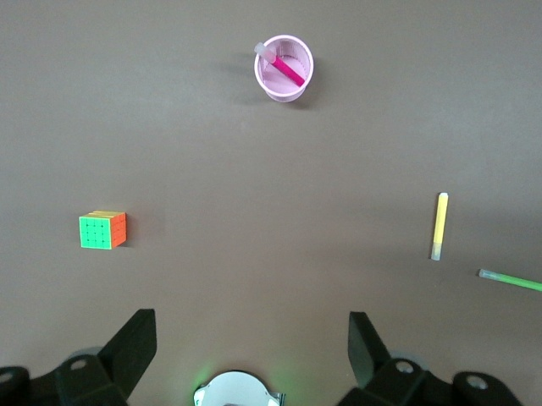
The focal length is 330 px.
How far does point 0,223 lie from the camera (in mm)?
674

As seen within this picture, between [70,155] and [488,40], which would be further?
[70,155]

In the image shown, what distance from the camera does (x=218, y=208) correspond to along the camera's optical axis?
2.123 ft

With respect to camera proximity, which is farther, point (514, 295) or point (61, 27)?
point (514, 295)

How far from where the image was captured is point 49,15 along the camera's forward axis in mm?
592

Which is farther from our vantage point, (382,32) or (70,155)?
(70,155)

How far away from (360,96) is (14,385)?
0.61 m

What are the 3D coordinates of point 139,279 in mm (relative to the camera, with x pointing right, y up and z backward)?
(-281, -153, -685)

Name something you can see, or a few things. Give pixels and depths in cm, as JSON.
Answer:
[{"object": "pink cup", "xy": [275, 82], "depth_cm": 59.1}]

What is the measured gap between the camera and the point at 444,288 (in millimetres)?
657

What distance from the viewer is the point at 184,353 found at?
28.12 inches

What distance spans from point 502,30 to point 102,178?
77.8 cm

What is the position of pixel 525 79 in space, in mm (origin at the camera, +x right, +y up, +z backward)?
(445, 224, -575)

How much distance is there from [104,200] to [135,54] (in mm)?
287

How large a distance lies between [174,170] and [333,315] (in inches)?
17.14

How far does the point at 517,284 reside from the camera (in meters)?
0.64

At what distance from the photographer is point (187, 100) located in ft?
2.00

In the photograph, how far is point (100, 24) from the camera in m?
0.59
